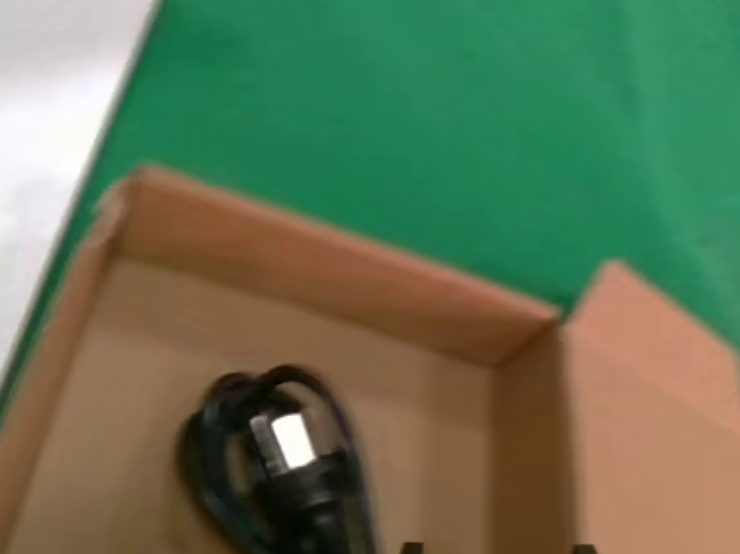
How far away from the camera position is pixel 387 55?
0.420 m

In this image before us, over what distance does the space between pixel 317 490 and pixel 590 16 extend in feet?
1.380

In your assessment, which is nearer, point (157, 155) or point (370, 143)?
point (157, 155)

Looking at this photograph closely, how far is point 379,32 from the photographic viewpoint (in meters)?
0.427

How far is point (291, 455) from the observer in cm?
25.4

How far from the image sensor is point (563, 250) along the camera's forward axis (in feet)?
1.343

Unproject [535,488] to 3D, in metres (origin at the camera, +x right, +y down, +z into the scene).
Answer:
(0.066, 0.084, 0.297)

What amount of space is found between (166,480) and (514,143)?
266mm

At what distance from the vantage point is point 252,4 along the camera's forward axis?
0.393 m

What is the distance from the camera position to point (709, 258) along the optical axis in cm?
46.5

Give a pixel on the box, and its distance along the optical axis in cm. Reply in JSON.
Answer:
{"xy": [321, 277], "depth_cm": 30.6}

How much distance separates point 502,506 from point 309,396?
0.093m

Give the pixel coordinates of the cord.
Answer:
[276,476]

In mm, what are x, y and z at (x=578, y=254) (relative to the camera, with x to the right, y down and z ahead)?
(116, -12, 413)

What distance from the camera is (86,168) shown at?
0.310m

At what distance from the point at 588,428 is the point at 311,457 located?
0.371ft

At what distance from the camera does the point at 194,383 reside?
0.291m

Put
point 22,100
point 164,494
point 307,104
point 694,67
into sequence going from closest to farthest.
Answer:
point 164,494
point 22,100
point 307,104
point 694,67

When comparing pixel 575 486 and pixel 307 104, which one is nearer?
pixel 575 486
